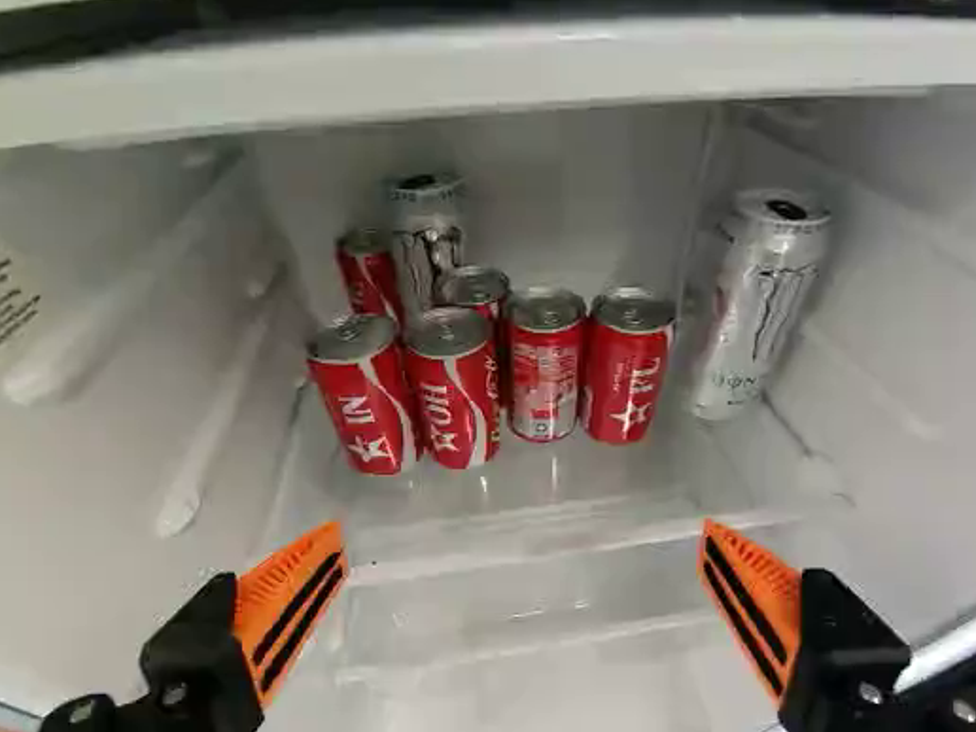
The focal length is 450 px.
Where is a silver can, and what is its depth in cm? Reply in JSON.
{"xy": [774, 231], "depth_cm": 25.8}
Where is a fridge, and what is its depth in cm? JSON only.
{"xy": [140, 156], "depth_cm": 21.9}
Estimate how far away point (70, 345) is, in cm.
16.7
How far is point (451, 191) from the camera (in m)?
0.316
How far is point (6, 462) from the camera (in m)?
0.140
